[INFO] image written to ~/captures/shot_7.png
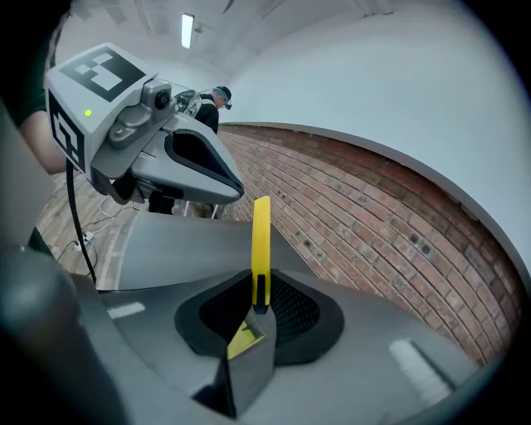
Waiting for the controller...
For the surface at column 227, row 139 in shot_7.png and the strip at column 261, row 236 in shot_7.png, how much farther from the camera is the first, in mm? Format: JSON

{"value_mm": 1906}

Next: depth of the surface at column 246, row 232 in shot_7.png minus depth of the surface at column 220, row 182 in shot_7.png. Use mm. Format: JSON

{"value_mm": 565}

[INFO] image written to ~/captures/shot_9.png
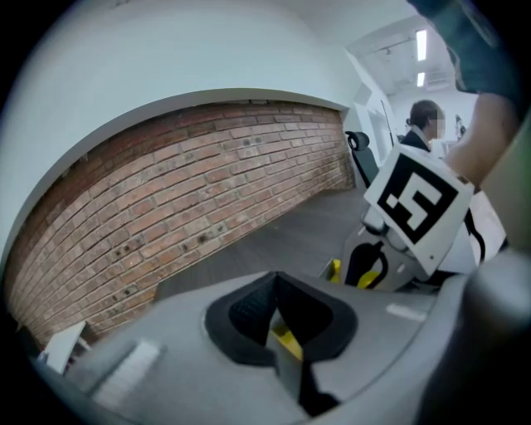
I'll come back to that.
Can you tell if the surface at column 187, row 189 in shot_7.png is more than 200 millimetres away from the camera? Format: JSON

{"value": false}

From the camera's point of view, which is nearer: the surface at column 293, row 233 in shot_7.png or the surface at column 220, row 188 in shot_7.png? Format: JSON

{"value": "surface at column 220, row 188 in shot_7.png"}

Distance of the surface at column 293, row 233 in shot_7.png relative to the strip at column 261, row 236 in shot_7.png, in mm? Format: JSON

{"value_mm": 706}

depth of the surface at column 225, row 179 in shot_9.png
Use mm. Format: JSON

{"value_mm": 561}

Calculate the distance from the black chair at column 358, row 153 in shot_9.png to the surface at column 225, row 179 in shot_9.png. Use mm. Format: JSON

{"value_mm": 878}

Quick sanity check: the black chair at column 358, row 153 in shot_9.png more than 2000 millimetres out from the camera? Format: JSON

{"value": false}

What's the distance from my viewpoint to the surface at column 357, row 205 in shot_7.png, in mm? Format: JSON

{"value_mm": 515}

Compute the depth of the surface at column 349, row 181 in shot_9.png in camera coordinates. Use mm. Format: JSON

{"value_mm": 1152}

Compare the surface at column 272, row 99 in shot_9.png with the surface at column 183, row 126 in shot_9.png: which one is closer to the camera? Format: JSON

{"value": "surface at column 183, row 126 in shot_9.png"}

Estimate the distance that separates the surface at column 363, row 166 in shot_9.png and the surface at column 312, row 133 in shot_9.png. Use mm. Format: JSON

{"value_mm": 433}

